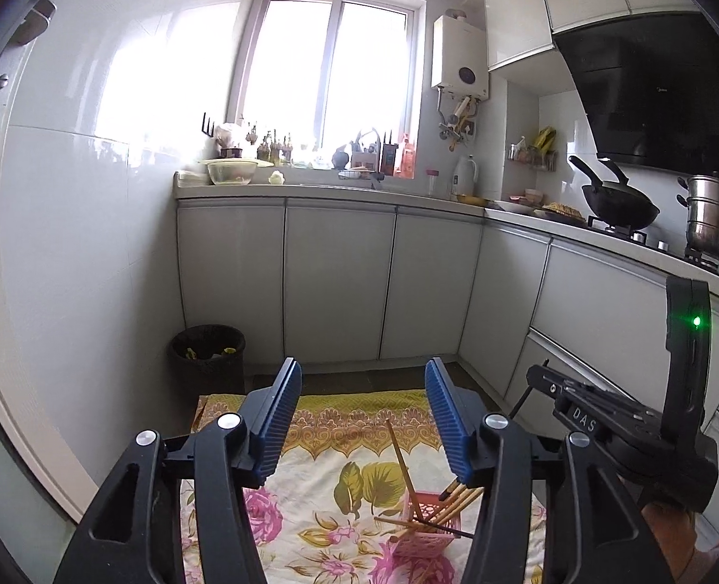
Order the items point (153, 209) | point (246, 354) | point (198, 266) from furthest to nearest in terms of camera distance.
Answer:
point (246, 354) → point (198, 266) → point (153, 209)

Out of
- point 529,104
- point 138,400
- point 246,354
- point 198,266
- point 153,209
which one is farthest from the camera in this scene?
point 529,104

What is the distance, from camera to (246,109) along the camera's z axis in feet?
4.425

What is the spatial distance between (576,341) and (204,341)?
48.34 inches

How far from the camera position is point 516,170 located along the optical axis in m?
1.342

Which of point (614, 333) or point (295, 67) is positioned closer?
point (614, 333)

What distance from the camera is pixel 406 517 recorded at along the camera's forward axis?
28.7 centimetres

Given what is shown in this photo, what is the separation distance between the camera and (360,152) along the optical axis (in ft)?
4.795

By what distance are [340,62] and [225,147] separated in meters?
0.853

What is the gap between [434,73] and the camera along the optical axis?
1319mm

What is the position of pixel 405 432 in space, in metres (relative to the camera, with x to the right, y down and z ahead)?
(0.095, 0.293, 0.559)

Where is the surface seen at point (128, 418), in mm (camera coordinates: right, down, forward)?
(-545, 295, 483)

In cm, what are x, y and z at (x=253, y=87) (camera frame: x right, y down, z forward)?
(-61.6, -117.8, 131.1)

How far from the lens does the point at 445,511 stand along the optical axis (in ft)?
0.973

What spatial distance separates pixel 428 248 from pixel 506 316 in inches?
16.04

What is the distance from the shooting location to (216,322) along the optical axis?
1.018m

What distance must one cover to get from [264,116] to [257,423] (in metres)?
1.739

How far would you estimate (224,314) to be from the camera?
1.018 m

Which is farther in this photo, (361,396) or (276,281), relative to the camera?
(276,281)

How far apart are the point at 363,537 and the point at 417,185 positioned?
1.612 metres

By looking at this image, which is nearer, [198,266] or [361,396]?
[361,396]

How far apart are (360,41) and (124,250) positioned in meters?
1.756

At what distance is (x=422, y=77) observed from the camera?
53.47 inches
